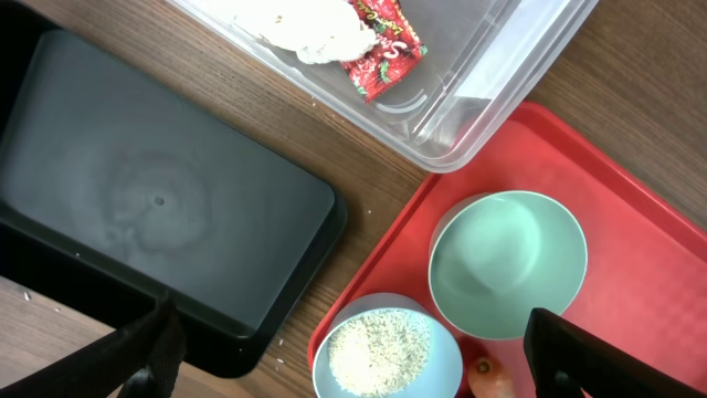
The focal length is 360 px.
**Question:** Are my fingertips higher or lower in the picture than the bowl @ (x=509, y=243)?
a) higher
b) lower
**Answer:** b

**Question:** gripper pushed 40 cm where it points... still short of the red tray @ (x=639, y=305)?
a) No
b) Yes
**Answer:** a

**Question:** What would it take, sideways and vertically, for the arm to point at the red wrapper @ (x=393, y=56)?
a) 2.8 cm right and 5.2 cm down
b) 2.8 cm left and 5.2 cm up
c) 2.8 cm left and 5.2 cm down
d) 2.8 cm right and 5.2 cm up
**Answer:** d

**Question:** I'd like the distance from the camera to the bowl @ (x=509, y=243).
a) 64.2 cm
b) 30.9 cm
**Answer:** b

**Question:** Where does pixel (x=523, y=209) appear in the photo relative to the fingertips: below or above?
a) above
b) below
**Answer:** a

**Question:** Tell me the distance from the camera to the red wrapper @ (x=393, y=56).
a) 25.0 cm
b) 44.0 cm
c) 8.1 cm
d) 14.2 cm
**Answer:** a

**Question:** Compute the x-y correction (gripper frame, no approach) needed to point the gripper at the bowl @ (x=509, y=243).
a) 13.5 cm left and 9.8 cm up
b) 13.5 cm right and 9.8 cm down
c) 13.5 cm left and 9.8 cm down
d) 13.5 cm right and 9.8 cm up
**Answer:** b

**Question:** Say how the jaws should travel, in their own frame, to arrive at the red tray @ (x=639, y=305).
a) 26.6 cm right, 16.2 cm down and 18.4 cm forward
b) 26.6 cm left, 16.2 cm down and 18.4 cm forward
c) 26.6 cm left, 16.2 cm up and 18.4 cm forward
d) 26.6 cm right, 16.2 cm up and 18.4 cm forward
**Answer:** a

